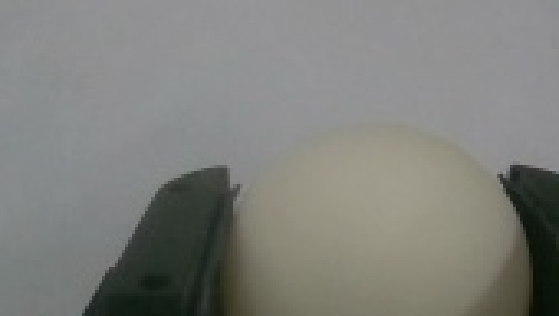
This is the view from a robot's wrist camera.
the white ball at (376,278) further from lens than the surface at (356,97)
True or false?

False

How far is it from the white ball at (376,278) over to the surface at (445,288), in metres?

It comes to 0.007 m.

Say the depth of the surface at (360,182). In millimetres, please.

It's about 74 mm away.

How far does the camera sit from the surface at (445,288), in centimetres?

It's 7.0 cm away.

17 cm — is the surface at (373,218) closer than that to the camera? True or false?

True

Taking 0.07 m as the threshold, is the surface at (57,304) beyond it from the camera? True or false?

True

